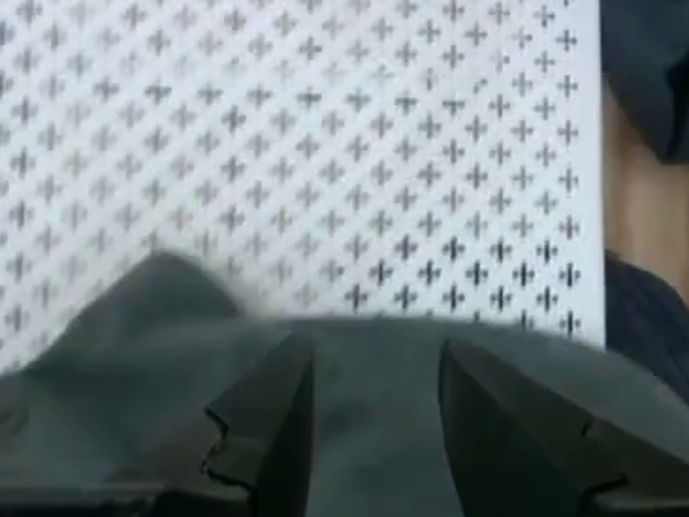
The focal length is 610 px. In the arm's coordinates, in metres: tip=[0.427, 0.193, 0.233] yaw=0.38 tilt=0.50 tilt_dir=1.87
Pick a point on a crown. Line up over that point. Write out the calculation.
Crown: at (371, 422)
Going straight down, the gripper lands at: (349, 368)
Offset right in the image ≈ 0.006 m
Offset up in the image ≈ -0.017 m
Image right, in the arm's axes = (cos(yaw), sin(yaw)) = (cos(0.38), sin(0.38)) = (0.929, 0.371)
Image up, in the arm's axes = (-sin(yaw), cos(yaw)) = (-0.371, 0.929)
Move = offset right × image right + offset up × image up = 0.006 × (0.929, 0.371) + (-0.017) × (-0.371, 0.929) = (0.012, -0.014) m
Target = tip + move = (0.427, 0.193) + (0.012, -0.014) = (0.439, 0.179) m
Length of the move = √(0.012² + (-0.014)²) = 0.018 m
Lined up to begin with (within 0.02 m)? 0.018 < 0.02, so yes
